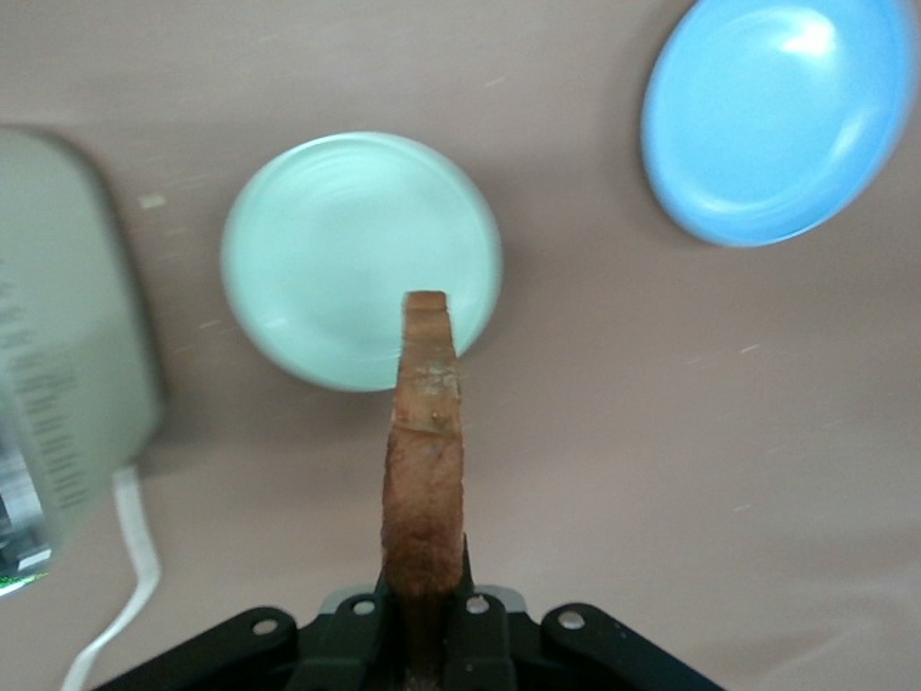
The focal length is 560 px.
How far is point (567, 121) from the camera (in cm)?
41.6
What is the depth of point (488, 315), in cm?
47.4
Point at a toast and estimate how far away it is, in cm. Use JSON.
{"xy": [426, 462], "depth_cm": 11.6}
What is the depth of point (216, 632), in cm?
10.8
